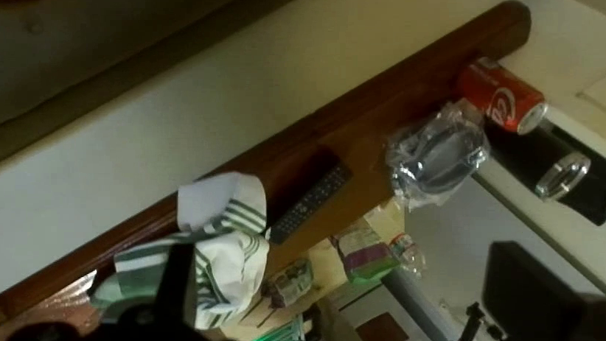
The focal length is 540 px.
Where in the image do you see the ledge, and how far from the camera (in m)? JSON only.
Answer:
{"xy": [357, 105], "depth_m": 0.783}

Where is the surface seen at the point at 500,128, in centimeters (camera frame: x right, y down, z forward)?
(29.4, -6.2, 85.5)

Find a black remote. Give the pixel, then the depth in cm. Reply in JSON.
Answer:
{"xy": [313, 204], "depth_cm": 81.0}

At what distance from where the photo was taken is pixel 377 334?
306.3cm

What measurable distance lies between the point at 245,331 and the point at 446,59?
0.84 m

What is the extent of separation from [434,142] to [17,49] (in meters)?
0.68

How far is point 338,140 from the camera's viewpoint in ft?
2.58

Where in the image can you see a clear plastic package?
(439, 154)

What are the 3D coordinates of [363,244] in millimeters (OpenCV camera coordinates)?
(116, 146, 1067)

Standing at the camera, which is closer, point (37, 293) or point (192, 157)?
point (37, 293)

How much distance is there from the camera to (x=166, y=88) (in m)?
0.98

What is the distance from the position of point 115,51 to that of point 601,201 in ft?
7.20

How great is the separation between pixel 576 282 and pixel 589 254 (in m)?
0.20

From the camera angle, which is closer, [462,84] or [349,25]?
[462,84]

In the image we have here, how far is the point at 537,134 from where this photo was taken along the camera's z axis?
0.83 meters

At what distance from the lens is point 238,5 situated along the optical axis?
3.339 feet

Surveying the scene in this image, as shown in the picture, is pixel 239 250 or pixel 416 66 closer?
pixel 239 250

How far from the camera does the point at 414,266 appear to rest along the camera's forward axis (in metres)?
1.18

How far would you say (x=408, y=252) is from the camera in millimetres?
1182

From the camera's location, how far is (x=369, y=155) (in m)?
0.85

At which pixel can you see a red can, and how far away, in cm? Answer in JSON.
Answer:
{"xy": [502, 96], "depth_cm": 79.7}
